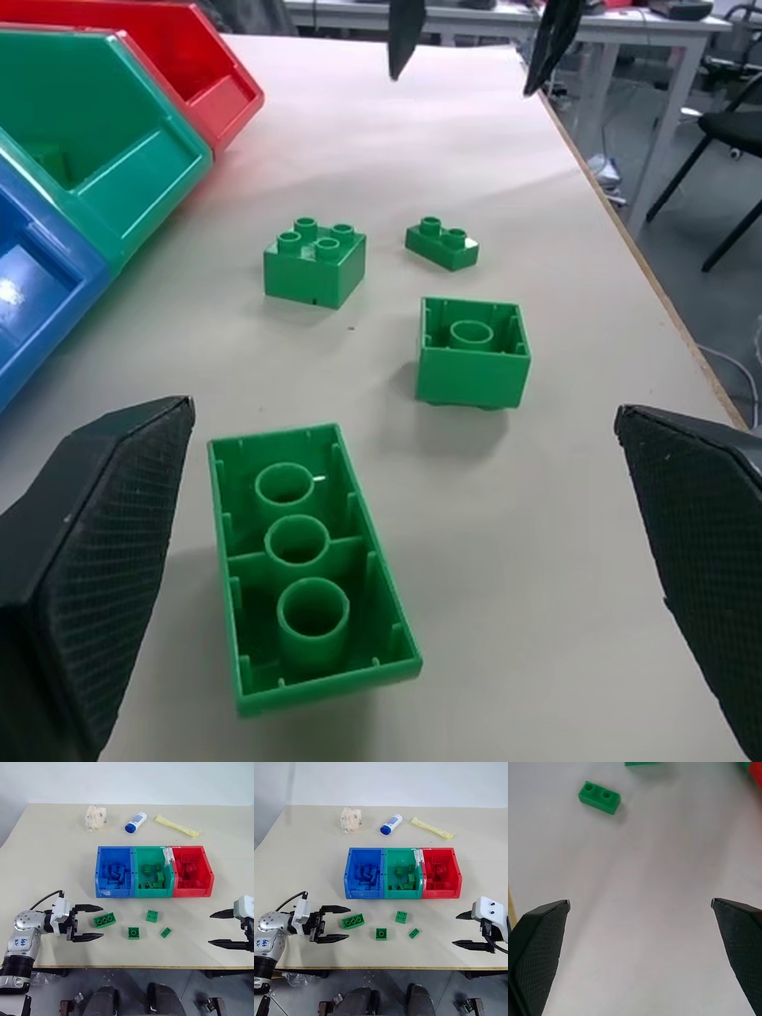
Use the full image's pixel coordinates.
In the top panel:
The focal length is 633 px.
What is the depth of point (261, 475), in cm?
13.1
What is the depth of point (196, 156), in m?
0.271
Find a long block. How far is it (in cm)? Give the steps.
Pixel: (310, 578)
Opposite edges: (222, 579), (382, 554)
Apparent span = √((382 − 222)² + (579 − 554)²) = 162 px
Real span ≈ 2.8 cm
Depth = focal length × real span / apparent span = 633 × 2.8 / 162 = 10.9 cm
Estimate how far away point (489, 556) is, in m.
0.148
